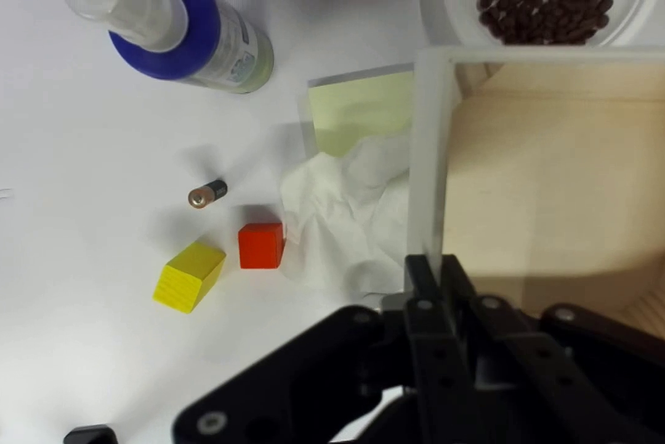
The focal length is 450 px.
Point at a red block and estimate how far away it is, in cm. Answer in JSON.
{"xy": [259, 235], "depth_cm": 32.8}
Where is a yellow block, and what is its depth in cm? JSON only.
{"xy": [191, 272], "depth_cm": 30.9}
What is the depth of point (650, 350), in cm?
10.5
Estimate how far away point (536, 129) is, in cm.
20.2
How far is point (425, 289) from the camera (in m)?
0.14
